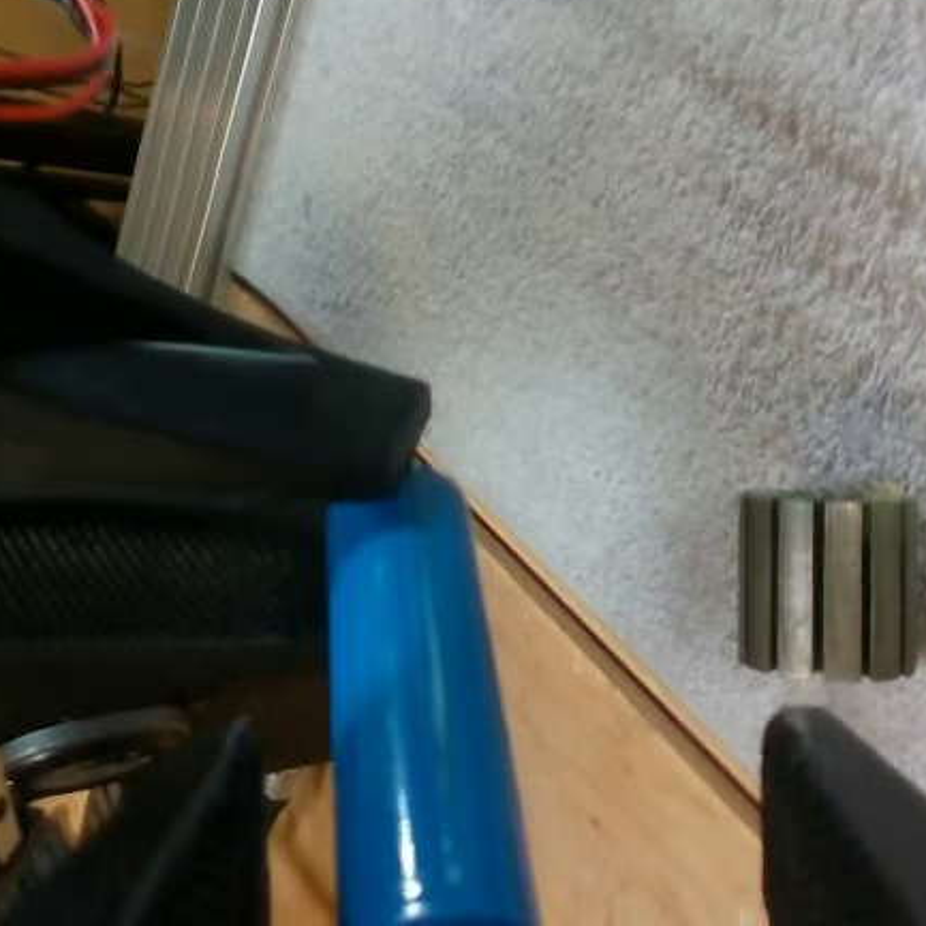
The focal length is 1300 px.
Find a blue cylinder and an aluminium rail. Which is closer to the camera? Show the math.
Blue cylinder: pixel (413, 723), depth ≈ 12.8 cm
Aluminium rail: pixel (232, 93), depth ≈ 54.8 cm
Compare the depths: 12.8 < 54.8
Closer to the camera: blue cylinder
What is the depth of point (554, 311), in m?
0.41
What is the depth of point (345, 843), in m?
0.12
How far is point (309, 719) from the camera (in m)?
0.42
